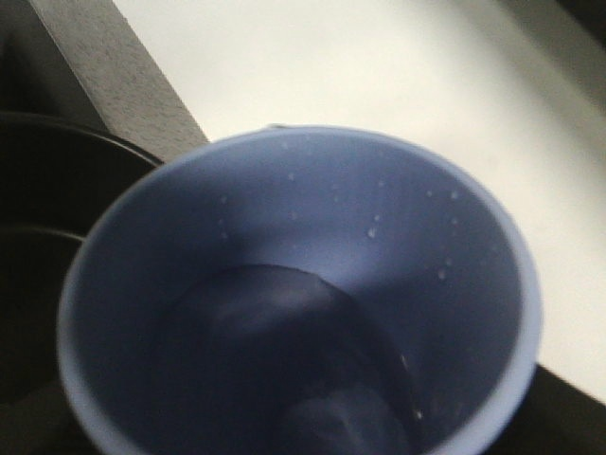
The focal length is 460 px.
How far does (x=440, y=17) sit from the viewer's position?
1.060ft

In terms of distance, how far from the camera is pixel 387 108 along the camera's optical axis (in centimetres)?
36.4

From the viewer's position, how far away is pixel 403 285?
0.408 ft

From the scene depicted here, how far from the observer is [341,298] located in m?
0.140

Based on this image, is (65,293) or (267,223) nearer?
(65,293)

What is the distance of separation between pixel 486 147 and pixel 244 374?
25.9 cm

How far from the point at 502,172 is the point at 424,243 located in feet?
0.773

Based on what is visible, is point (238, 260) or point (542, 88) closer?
point (238, 260)

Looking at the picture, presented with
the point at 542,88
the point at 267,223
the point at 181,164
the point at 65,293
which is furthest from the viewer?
the point at 542,88

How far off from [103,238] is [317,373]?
75 mm

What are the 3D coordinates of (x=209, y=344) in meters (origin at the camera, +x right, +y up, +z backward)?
(-0.026, -0.034, -0.123)

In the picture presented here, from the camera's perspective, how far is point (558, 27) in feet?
0.928

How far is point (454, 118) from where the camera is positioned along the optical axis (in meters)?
0.333

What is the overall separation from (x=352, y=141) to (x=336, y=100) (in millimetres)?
293

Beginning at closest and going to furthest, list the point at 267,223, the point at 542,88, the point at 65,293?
the point at 65,293
the point at 267,223
the point at 542,88

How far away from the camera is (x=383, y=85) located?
0.362 meters

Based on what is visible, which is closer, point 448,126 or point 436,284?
point 436,284

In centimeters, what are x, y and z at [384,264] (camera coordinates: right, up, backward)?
(2.1, -1.3, -12.7)

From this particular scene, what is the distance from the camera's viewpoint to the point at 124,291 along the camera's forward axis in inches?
3.93

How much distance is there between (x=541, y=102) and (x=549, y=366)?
0.185 meters

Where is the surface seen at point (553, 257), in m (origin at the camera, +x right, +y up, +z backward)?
(0.166, -0.027, -0.315)

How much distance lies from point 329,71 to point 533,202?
0.189m

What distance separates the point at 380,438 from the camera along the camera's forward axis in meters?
0.129
